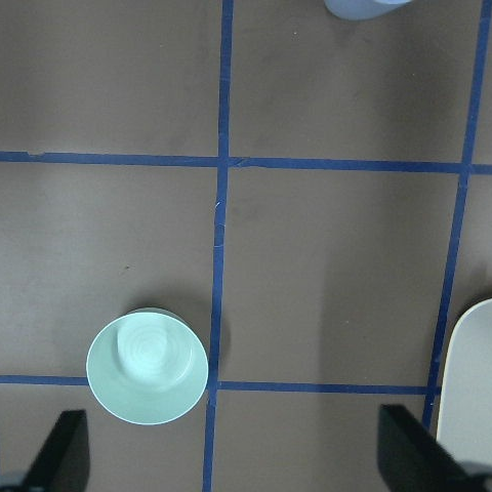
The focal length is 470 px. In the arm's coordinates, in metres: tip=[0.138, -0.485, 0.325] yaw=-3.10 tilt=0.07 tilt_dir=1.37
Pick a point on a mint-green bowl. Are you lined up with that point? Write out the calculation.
Mint-green bowl: at (146, 363)
Going straight down, the gripper lands at: (212, 252)
Gap right in the image: about -0.073 m
Gap up in the image: about -0.122 m
Image right, in the arm's axes = (cos(yaw), sin(yaw)) = (cos(-3.10), sin(-3.10)) = (-0.999, -0.042)
Image up, in the arm's axes = (-sin(yaw), cos(yaw)) = (0.042, -0.999)
Move = gap right * image right + gap up * image up = -0.073 * (-0.999, -0.042) + (-0.122) * (0.042, -0.999) = (0.068, 0.125) m
Goal = tip + move = (0.138, -0.485) + (0.068, 0.125) = (0.206, -0.360) m
Distance to move = sqrt(0.068^2 + 0.125^2) = 0.142 m
Lined up (within 0.02 m)? 0.142 >= 0.02, so no
